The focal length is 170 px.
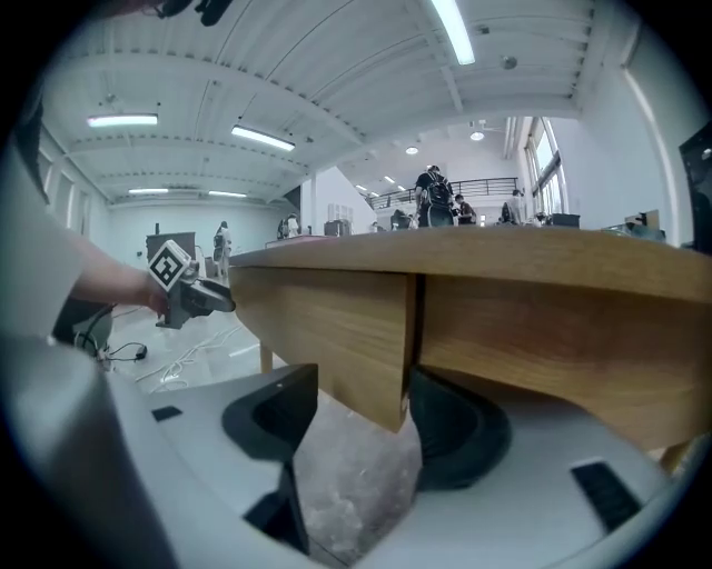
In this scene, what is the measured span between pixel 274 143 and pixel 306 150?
103.0cm

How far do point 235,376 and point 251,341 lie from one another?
0.315m

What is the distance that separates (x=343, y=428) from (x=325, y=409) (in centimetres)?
9.2

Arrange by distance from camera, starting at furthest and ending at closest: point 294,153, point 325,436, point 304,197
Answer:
point 304,197
point 294,153
point 325,436

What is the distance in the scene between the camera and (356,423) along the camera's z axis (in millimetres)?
383

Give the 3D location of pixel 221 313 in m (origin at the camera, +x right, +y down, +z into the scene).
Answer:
(-1.248, 0.288, 1.222)

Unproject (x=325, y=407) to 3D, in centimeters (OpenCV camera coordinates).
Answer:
(-11.6, 39.5, 44.7)

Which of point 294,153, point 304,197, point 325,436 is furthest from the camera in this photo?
point 304,197

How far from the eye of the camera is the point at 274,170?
12.500 ft

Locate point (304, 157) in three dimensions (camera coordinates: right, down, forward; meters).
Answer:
(-1.412, -3.037, 3.411)

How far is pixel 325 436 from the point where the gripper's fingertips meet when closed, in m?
0.443

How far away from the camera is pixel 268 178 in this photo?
13.738 feet

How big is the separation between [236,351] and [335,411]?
2.058 feet

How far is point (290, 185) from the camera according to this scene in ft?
14.570

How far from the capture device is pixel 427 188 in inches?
67.14

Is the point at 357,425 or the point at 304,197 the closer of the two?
the point at 357,425

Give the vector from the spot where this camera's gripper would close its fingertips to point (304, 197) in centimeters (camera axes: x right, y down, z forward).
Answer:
(-169.8, -254.3, 437.6)

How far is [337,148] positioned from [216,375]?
430.1 centimetres

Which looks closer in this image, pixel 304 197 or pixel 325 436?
pixel 325 436

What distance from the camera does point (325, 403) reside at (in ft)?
1.509

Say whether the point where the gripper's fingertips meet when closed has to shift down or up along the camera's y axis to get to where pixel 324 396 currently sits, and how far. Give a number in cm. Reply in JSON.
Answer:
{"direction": "down", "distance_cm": 33.4}

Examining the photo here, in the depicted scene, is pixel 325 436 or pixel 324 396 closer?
pixel 325 436

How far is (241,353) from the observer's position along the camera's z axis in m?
0.696

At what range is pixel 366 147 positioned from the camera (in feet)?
9.229

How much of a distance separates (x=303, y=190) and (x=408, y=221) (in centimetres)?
320.3

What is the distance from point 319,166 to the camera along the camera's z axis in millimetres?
3614
